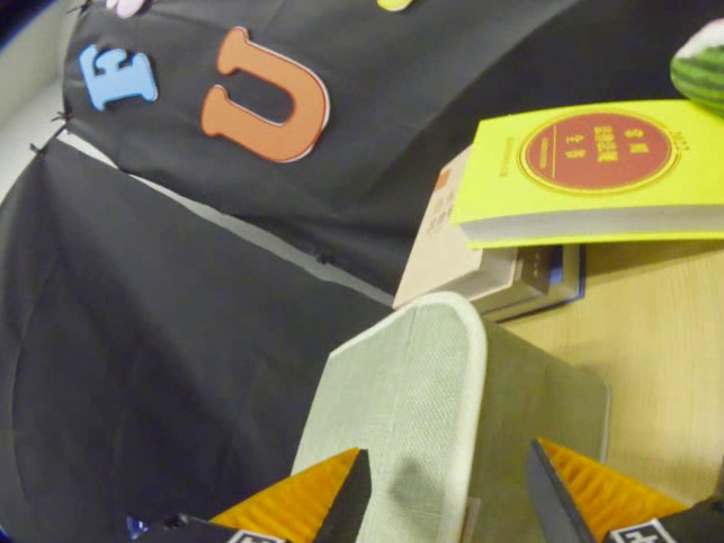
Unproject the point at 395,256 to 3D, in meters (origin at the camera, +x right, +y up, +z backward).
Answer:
(0.083, 0.044, -0.905)

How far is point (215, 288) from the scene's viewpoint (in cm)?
92.3

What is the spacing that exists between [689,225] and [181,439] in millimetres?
1057

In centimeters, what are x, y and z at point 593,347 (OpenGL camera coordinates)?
(20.9, -7.8, -27.5)

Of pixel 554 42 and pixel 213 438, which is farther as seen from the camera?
pixel 213 438

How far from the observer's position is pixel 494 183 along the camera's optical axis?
28.6cm

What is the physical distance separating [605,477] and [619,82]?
1.747 feet

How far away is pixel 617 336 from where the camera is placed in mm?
255

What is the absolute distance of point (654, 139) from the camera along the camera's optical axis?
21.2 centimetres

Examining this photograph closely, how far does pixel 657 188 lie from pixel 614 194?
1.38 inches

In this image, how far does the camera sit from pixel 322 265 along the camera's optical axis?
3.490 ft

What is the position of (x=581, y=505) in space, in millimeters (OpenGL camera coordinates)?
(60, -78, -69)

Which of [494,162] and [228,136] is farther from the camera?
[228,136]

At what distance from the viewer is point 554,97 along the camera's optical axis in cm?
41.1

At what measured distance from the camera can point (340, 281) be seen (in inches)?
41.40

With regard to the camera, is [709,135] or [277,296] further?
[277,296]

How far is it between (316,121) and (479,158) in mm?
425

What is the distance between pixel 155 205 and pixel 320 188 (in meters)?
0.55

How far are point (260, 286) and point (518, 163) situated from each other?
31.88 inches

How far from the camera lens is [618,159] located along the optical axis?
8.78 inches

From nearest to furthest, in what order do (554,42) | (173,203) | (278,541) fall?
(278,541) → (554,42) → (173,203)

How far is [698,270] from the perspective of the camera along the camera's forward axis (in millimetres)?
201

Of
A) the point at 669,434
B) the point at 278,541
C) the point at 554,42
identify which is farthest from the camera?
the point at 554,42
